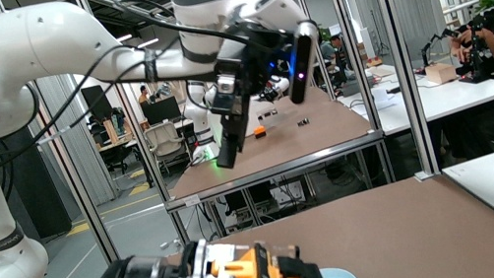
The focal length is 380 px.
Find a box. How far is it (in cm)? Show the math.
Position in the image: (441, 74)
Edge pixels: (426, 73), (456, 73)
Apparent span = 456 - 426 = 30 px
Real span ≈ 19.1 cm
Distance from the camera = focal length * real span / apparent span = 380 * 19.1 / 30 = 241.9 cm
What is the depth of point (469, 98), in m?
1.997
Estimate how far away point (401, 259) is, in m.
0.902
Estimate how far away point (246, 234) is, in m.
1.329
